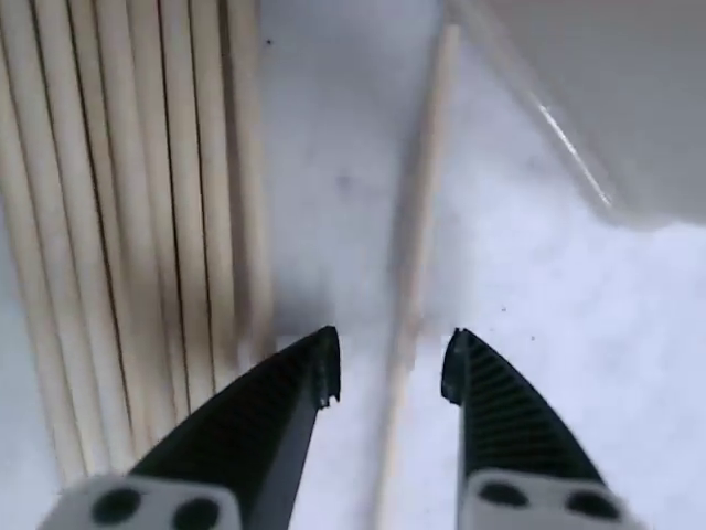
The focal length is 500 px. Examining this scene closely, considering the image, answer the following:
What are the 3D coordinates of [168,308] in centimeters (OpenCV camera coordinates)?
(-5.5, 1.2, 14.0)

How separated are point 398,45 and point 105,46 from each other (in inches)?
2.87

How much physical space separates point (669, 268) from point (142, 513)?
0.556 feet

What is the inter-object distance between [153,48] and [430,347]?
114 millimetres

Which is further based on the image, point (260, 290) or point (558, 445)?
point (260, 290)

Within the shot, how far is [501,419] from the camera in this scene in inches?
3.89

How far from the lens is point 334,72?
134mm

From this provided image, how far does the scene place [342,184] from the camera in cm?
14.2

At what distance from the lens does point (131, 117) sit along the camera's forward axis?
121 mm

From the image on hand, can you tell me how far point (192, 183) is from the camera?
13.0 centimetres

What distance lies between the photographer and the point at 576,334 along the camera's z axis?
0.169m

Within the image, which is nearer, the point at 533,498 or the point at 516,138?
the point at 533,498

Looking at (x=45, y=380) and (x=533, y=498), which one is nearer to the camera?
(x=533, y=498)

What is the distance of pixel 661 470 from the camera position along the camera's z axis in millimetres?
189

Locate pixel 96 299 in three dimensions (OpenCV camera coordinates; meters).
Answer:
(-0.071, 0.009, 0.133)

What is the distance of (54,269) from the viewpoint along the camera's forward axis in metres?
0.129

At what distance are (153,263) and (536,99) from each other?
11.8 centimetres

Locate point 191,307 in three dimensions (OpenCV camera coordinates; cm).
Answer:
(-4.8, 1.2, 14.0)

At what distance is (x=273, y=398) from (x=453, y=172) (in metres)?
0.083

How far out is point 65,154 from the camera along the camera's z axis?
0.121 metres

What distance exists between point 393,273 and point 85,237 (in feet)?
0.277
